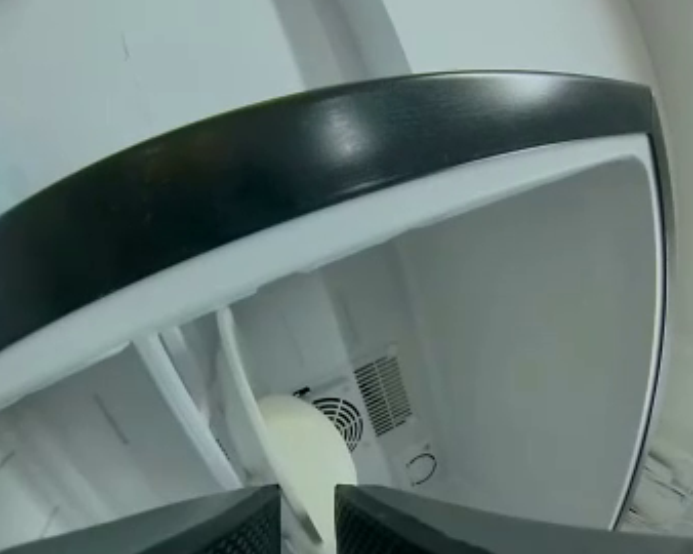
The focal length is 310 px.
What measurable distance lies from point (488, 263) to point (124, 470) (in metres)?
0.340

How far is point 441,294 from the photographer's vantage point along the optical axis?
250mm

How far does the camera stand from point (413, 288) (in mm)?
281

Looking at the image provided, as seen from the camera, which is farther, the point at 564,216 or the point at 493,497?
the point at 493,497

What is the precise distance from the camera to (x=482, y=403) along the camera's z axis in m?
0.244

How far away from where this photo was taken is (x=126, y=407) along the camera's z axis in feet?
0.671

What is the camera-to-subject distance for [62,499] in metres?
0.156

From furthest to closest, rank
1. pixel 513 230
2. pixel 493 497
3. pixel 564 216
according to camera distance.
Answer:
1. pixel 493 497
2. pixel 513 230
3. pixel 564 216

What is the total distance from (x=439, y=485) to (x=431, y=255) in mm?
288

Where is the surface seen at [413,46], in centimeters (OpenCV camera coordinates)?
(13.7, -46.0, 55.7)

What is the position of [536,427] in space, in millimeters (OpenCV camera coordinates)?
(141, 105, 192)

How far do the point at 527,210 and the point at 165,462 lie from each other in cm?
33.1

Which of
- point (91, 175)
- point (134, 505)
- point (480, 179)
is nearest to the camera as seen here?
point (91, 175)

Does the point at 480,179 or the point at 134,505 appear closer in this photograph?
the point at 480,179

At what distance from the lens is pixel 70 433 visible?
183mm

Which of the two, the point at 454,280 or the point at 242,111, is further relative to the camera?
the point at 454,280

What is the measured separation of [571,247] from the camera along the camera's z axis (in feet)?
0.454

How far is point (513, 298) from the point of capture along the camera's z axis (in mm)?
183

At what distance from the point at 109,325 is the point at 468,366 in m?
0.260

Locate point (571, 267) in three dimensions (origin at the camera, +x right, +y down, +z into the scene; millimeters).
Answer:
(114, -8, 142)

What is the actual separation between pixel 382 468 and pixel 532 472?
0.156 metres

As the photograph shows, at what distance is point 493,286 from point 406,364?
0.132m

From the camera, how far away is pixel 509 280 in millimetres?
181
